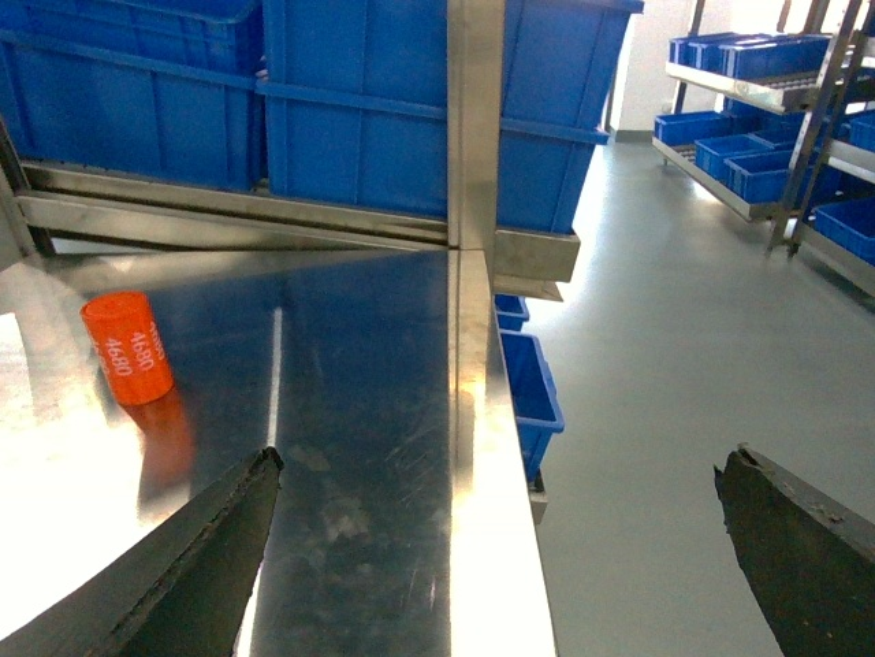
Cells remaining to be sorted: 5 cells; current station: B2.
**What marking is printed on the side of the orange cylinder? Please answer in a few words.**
The repeated number 4680

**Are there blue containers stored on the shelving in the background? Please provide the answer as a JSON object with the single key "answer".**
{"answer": "yes"}

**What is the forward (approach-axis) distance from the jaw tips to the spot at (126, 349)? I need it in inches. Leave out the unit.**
11.3

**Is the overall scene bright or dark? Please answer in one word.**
Bright

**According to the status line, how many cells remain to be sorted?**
There are 5 cells remaining to be sorted.

